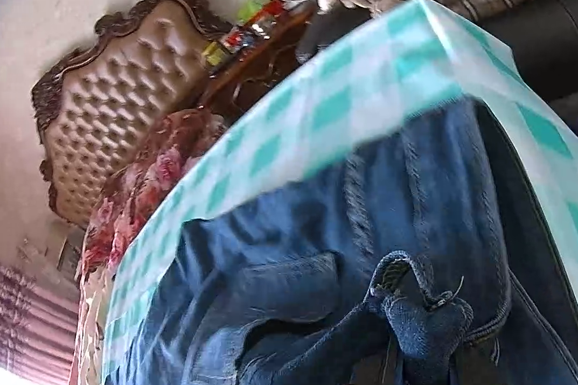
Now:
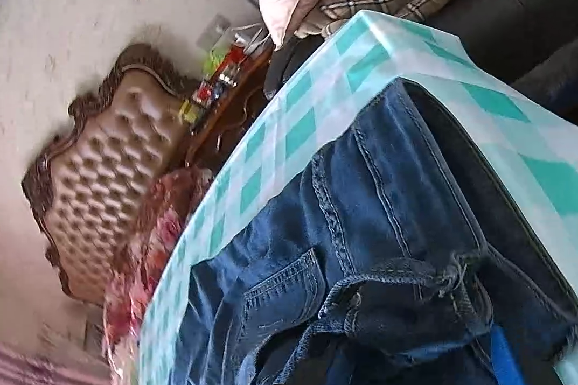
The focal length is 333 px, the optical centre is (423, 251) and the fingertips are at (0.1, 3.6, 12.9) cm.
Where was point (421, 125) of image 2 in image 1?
[483, 161]
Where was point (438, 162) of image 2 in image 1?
[489, 208]
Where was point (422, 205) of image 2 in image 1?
[461, 252]
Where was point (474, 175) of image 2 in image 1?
[526, 222]
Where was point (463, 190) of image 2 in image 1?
[508, 243]
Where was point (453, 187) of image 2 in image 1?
[499, 240]
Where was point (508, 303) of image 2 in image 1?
[538, 363]
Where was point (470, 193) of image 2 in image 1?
[517, 241]
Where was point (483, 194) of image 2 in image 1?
[531, 242]
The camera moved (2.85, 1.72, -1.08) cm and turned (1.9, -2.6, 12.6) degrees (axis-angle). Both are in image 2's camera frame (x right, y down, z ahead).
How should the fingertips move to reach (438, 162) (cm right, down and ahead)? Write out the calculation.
Match in image 1: (489, 208)
Lens distortion: small
With the camera's turn undone = (489, 208) rotated by (-1.9, 2.6, -12.6) degrees = (495, 204)
Shift in x = 495 − 438 = 57 px
Pixels from centre = 495 − 423 = 72 px
Depth = (focal length × move right − pixels from centre × move ahead) / shift = (333 × 2.85 − 72 × (-1.08)) / 57 = (949.05 − (-77.76)) / 57 = 1026.81 / 57 = 18.0 cm
Right of the camera = (x − centre x) × depth / focal length = (438 − 423) × 18.0 / 333 = 0.8 cm
Down from the camera = (y − centre y) × depth / focal length = (162 − 251) × 18.0 / 333 = -4.8 cm
Offset = (right, down, depth) − fingertips = (0.8, -4.8, 18.0) − (0.1, 3.6, 12.9) = (0.7, -8.4, 5.1) cm
Between the fingers? no
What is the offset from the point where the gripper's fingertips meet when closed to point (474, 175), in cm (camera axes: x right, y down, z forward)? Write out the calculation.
Match in image 1: (526, 222)
Lens distortion: small
With the camera's turn undone = (526, 222) rotated by (-1.9, 2.6, -12.6) degrees = (535, 209)
Shift in x = 535 − 474 = 61 px
Pixels from centre = 535 − 423 = 112 px
Depth = (focal length × move right − pixels from centre × move ahead) / shift = (333 × 2.85 − 112 × (-1.08)) / 61 = (949.05 − (-120.96)) / 61 = 1070.01 / 61 = 17.5 cm
Right of the camera = (x − centre x) × depth / focal length = (474 − 423) × 17.5 / 333 = 2.7 cm
Down from the camera = (y − centre y) × depth / focal length = (175 − 251) × 17.5 / 333 = -4.0 cm
Offset = (right, down, depth) − fingertips = (2.7, -4.0, 17.5) − (0.1, 3.6, 12.9) = (2.6, -7.6, 4.6) cm
Between the fingers? no
